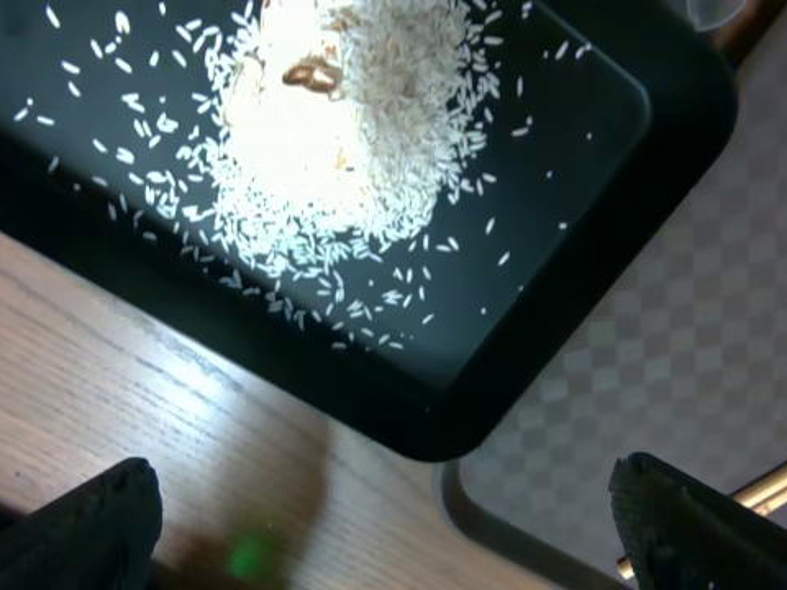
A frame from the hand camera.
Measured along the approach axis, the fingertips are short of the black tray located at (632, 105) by 157mm.
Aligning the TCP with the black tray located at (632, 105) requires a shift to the right.
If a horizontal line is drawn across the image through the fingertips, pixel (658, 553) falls below it.
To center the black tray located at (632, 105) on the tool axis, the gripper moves 102mm right and 47mm up.
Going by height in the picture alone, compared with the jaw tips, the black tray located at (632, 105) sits higher.
